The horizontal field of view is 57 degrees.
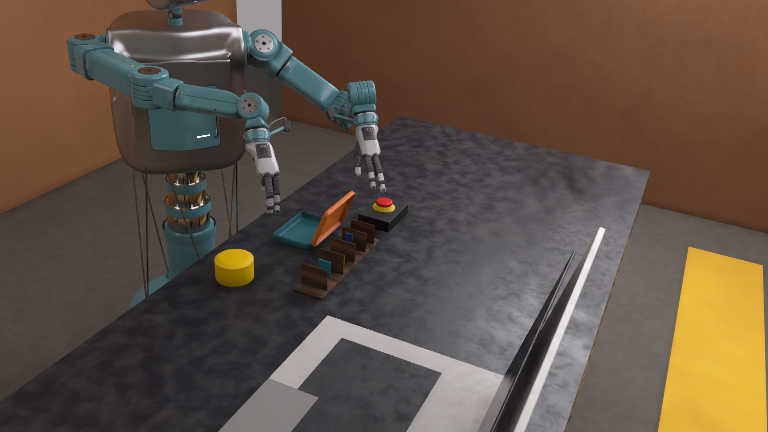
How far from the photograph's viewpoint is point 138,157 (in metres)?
2.062

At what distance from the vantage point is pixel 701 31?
3.539 metres

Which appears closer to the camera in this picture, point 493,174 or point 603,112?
point 493,174

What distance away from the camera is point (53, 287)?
116.68 inches

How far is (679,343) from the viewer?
2880 millimetres

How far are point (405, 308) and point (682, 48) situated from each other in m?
2.640

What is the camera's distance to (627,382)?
8.725ft

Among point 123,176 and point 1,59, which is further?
point 123,176

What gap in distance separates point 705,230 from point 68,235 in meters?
3.264

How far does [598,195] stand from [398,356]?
3.703 ft

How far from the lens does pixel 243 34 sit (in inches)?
79.59

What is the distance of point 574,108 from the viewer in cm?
397.4

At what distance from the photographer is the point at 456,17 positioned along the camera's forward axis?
4050 millimetres

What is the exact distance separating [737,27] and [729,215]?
3.328ft

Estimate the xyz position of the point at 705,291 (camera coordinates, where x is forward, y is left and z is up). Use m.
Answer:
(3.240, -1.482, -0.348)

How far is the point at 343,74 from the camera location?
452.3cm

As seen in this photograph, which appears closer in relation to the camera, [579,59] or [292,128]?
[579,59]

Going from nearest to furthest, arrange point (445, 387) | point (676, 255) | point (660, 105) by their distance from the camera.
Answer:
point (445, 387)
point (676, 255)
point (660, 105)

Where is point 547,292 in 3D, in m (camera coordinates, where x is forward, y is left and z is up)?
(1.812, -0.421, -0.197)

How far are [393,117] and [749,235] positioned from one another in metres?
2.162

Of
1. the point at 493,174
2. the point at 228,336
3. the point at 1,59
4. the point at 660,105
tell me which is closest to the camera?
the point at 228,336

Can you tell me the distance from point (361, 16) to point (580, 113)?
4.731 ft

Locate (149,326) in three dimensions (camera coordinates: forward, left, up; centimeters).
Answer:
(158.8, 53.0, -25.0)
